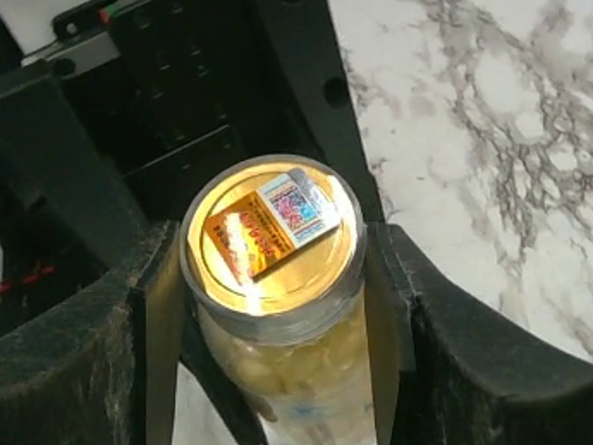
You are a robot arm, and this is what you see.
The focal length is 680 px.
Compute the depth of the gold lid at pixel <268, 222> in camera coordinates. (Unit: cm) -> Roughly 14.3 cm from the viewpoint.
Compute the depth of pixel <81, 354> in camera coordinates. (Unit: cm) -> Roughly 8.0 cm from the viewpoint.
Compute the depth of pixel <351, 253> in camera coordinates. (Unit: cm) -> Roughly 13.7 cm from the viewpoint.
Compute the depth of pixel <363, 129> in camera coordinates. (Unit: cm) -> Roughly 57.3 cm from the viewpoint.
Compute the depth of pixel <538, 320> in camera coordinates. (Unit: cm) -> Roughly 46.1 cm from the viewpoint.
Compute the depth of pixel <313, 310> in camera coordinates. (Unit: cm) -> Roughly 13.7 cm from the viewpoint.
